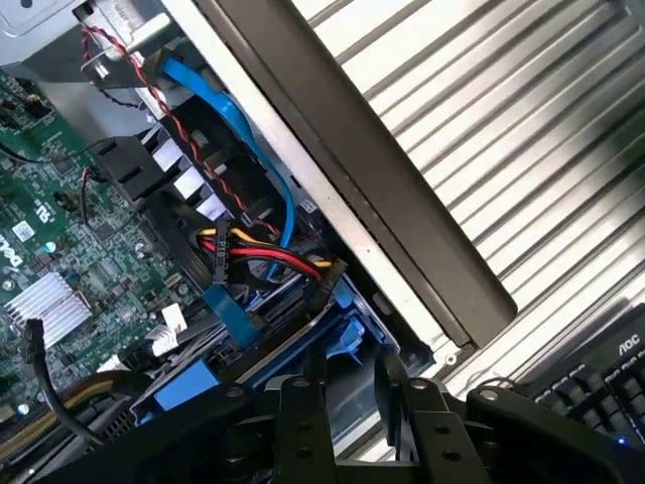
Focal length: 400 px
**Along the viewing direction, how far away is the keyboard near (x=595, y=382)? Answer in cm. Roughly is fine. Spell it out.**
thirty-three centimetres

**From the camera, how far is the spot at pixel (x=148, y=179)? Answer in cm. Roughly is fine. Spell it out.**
twenty-four centimetres

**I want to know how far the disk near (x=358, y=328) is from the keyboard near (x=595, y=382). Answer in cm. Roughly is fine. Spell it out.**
twenty-six centimetres

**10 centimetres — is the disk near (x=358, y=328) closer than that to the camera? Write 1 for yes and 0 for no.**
0

